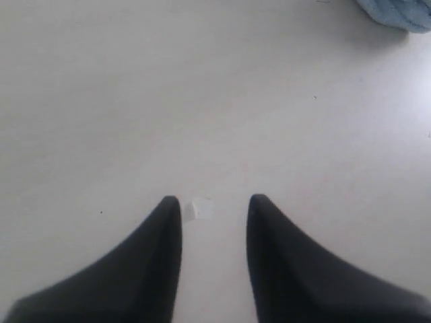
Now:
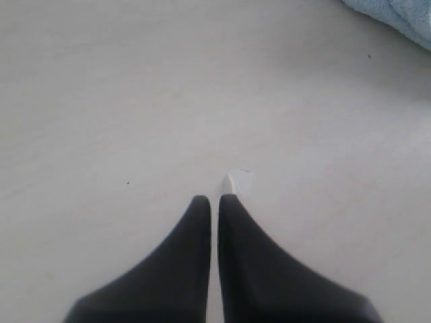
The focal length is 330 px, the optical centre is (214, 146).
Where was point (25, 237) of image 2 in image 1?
[10, 261]
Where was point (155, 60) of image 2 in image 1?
[129, 105]
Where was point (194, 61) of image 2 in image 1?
[163, 105]
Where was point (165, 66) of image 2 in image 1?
[137, 109]
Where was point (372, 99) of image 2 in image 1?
[318, 134]
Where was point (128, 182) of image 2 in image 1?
[103, 211]
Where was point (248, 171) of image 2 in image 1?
[210, 199]
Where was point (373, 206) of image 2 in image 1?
[322, 227]
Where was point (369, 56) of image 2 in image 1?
[315, 97]
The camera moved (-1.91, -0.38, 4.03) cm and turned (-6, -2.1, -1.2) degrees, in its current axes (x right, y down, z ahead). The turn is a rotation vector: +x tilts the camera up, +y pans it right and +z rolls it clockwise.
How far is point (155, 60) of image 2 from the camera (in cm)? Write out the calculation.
In image 1: (129, 105)
Lens distortion: small
With the camera's turn undone = (129, 105) rotated by (6, 2.1, 1.2) degrees = (142, 68)
Parallax in x = 142 - 155 = -13 px
Pixels from centre = 142 - 214 = -72 px
Depth = (focal length * move right - pixels from centre * move ahead) / parallax = (330 * (-1.91) - (-72) * 4.03) / (-13) = (-630.3 - (-290.16)) / (-13) = -340.14 / (-13) = 26.2 cm
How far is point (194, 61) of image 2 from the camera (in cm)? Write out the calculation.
In image 1: (163, 105)
Lens distortion: small
With the camera's turn undone = (163, 105) rotated by (6, 2.1, 1.2) degrees = (176, 69)
Parallax in x = 176 - 194 = -18 px
Pixels from centre = 176 - 214 = -38 px
Depth = (focal length * move right - pixels from centre * move ahead) / parallax = (330 * (-1.91) - (-38) * 4.03) / (-18) = (-630.3 - (-153.14)) / (-18) = -477.16 / (-18) = 26.5 cm
